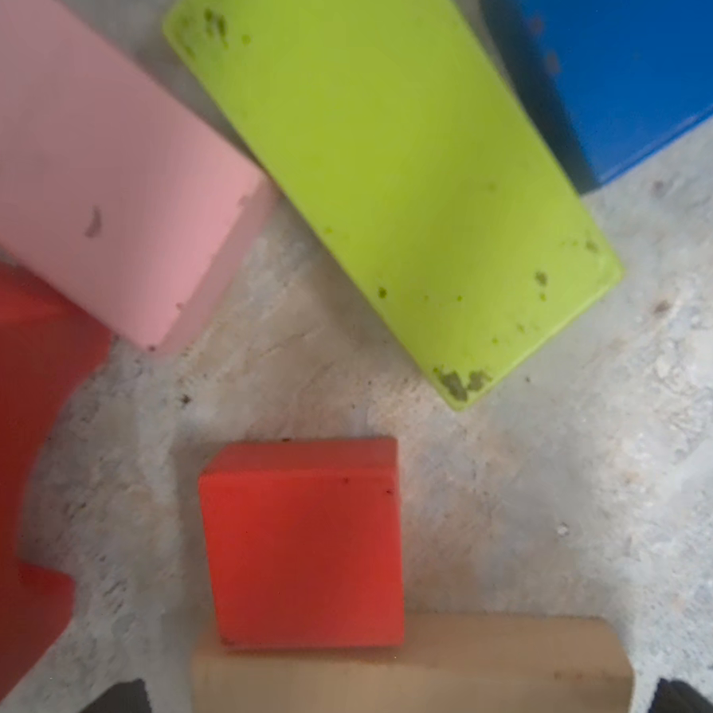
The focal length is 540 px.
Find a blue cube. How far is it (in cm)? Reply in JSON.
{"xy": [641, 5], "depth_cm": 6.7}
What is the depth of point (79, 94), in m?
0.07
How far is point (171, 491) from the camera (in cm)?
9.5
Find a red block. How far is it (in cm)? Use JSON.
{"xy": [301, 503], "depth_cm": 8.1}
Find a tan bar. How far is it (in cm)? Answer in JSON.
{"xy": [492, 705], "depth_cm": 9.1}
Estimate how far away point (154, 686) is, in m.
0.10
